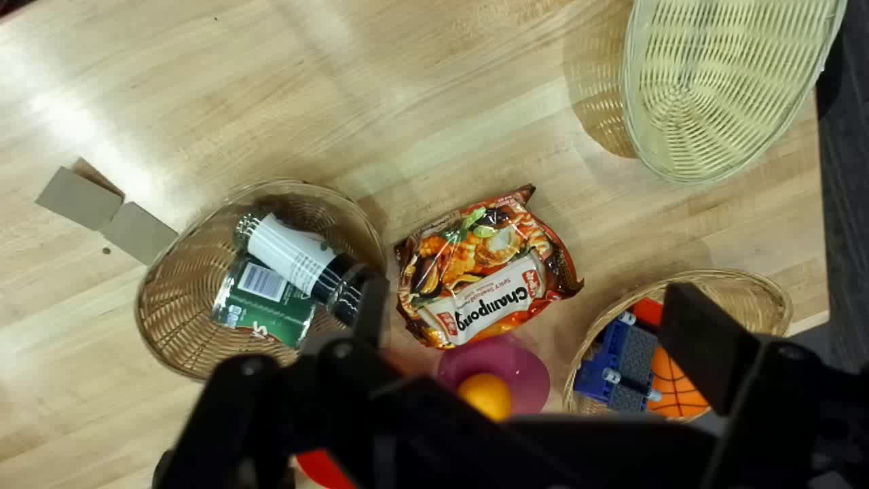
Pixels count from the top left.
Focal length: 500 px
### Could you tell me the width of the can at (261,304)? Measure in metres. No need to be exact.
roughly 0.05m

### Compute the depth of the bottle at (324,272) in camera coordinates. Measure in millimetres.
roughly 381mm

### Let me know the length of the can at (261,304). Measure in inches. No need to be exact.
roughly 3in

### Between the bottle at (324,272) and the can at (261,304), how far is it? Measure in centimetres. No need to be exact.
roughly 6cm

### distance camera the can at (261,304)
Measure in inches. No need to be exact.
roughly 16in

